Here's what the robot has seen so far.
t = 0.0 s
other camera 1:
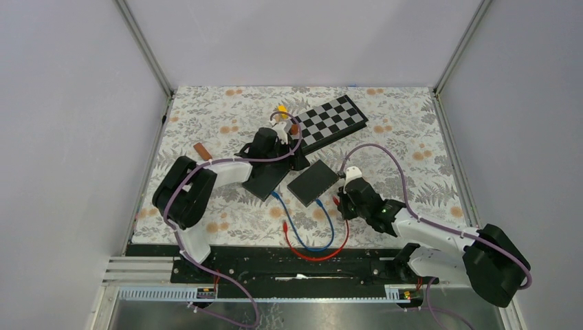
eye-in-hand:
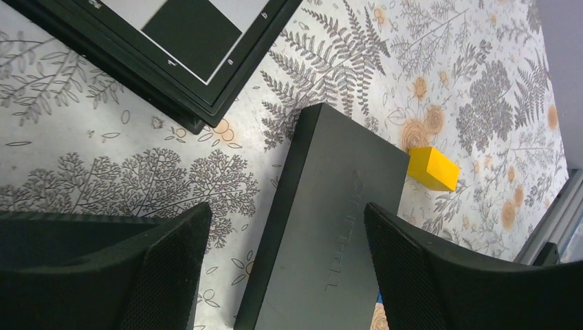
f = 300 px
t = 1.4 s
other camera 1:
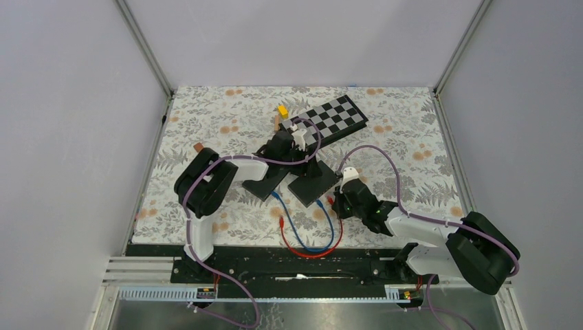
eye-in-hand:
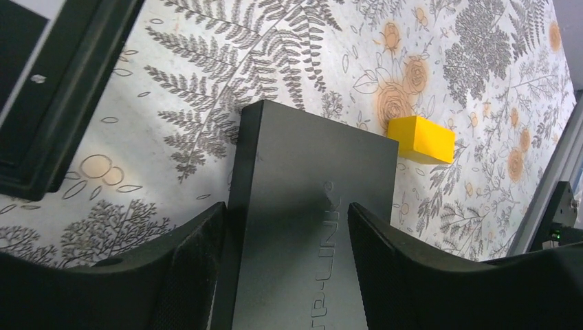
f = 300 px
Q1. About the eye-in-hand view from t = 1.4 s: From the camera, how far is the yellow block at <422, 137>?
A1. Looks like 204 mm.

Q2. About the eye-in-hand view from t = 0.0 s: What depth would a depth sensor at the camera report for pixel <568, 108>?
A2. Roughly 513 mm.

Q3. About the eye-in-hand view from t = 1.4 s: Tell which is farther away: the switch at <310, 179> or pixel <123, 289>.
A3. That's the switch at <310, 179>.

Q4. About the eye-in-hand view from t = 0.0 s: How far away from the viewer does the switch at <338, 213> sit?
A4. Its depth is about 203 mm.

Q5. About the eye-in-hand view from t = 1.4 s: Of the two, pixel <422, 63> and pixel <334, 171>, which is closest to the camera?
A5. It looks like pixel <334, 171> is nearer.

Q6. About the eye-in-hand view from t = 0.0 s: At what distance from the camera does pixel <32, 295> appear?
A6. About 49 mm from the camera.

